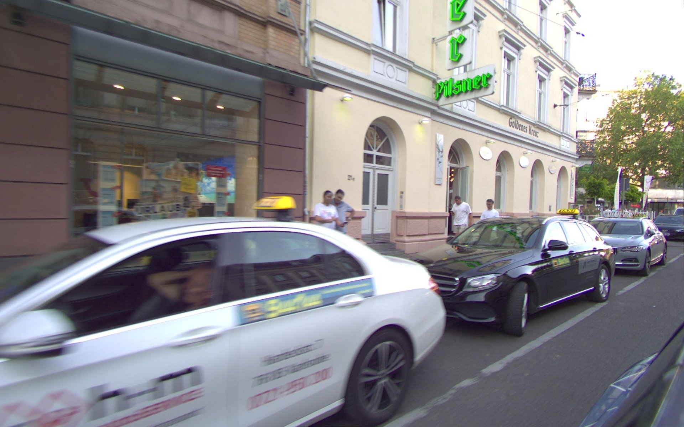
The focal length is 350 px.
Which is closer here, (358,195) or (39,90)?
(39,90)

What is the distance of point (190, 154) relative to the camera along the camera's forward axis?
12.8 metres

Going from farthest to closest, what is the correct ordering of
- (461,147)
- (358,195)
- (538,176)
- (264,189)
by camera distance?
1. (538,176)
2. (461,147)
3. (358,195)
4. (264,189)

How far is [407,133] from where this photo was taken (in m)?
10.4

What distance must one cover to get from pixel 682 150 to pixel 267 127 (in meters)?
45.2

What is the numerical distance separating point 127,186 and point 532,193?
1837cm

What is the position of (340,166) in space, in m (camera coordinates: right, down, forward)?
(0.07, -1.04, 8.79)

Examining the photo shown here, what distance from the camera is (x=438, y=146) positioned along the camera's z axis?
11521 millimetres

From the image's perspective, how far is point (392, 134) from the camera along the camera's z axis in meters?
10.5

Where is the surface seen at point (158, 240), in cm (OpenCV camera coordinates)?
(-91, 15, 180)

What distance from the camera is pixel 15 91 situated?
15.5 feet

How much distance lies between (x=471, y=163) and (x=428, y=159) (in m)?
3.07

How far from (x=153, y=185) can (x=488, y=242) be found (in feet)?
21.2

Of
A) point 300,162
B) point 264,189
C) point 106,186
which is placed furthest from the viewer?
point 300,162

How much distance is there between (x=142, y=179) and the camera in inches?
254

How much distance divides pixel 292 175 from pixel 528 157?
12974 millimetres

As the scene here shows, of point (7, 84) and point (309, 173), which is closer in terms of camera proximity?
point (7, 84)

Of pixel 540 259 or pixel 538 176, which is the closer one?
pixel 540 259

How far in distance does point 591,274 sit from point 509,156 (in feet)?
35.5

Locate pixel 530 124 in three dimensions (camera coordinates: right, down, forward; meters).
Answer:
(8.84, -3.73, 16.19)

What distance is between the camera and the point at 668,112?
38.2 m

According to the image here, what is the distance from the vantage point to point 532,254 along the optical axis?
474 cm

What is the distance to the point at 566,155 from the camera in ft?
63.8
